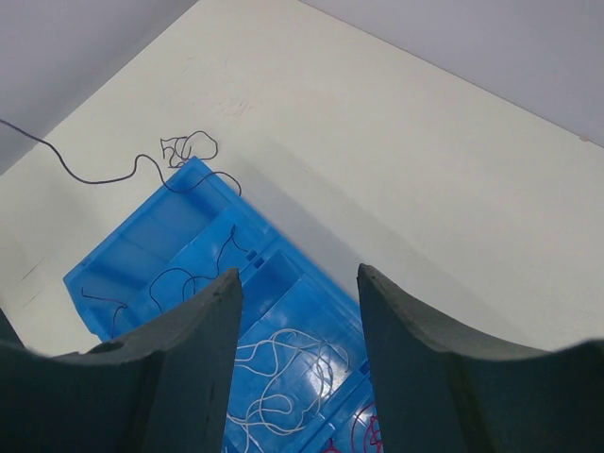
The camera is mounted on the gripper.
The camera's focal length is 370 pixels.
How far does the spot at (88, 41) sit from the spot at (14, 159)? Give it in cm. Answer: approximately 25.8 cm
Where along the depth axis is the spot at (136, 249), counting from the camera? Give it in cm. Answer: approximately 44.7 cm
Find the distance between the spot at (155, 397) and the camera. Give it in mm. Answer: approximately 62 mm
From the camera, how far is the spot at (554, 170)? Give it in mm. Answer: approximately 463 mm
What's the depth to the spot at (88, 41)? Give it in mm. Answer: approximately 685 mm
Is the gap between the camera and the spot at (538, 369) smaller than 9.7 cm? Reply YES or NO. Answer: YES
